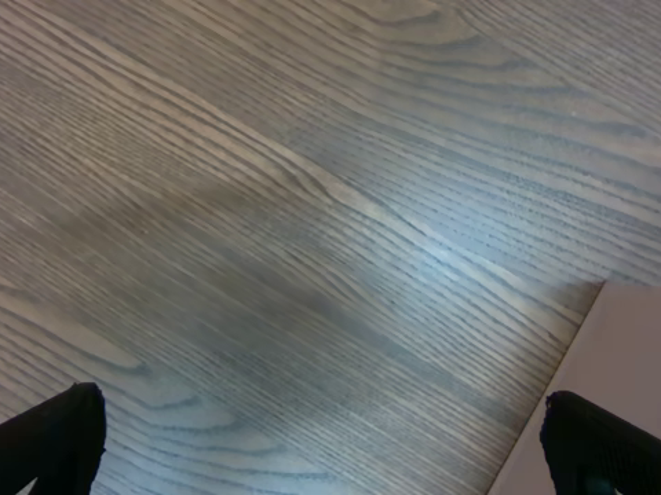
Along the viewing direction, how far away is pixel (274, 448)?
a: 27.7 cm
b: 12.6 cm
c: 60.6 cm
d: 132.8 cm
Answer: a
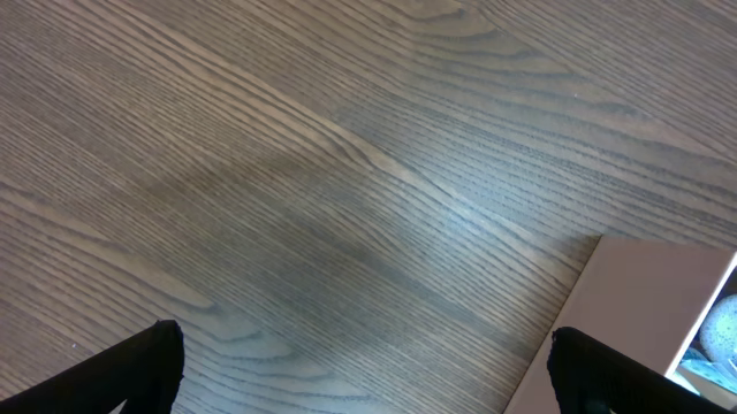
Along the viewing direction, how far away is pixel (217, 276)?
a: 42.4 cm
b: 27.9 cm
Answer: b
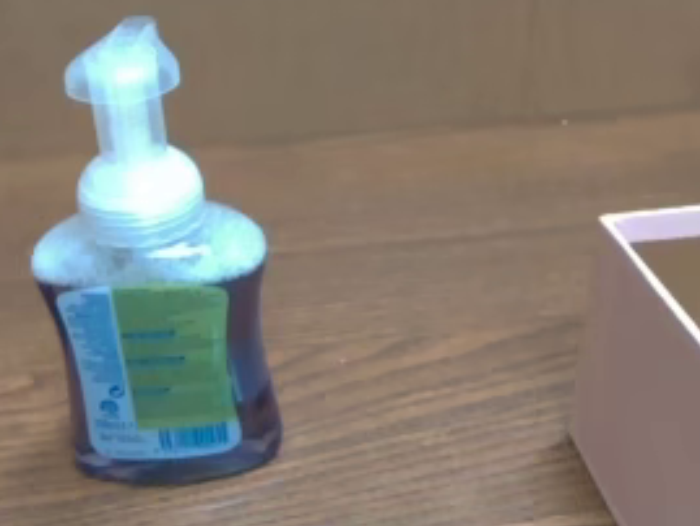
Along the viewing direction, how far away is pixel (576, 149)?
a: 124.2 cm
b: 59.8 cm
Answer: b
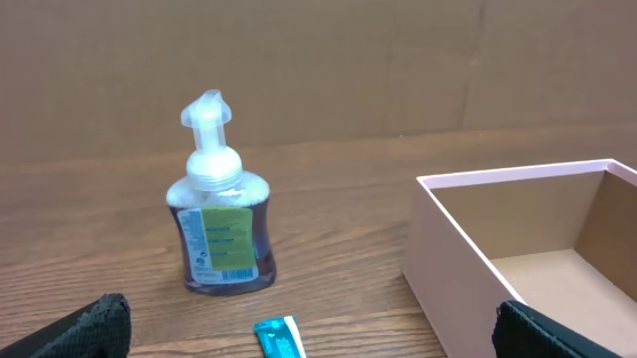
Along the viewing direction, how far away is pixel (324, 357)?
a: 3.1 cm
b: 27.5 cm
c: 13.3 cm
d: 6.5 cm
Answer: b
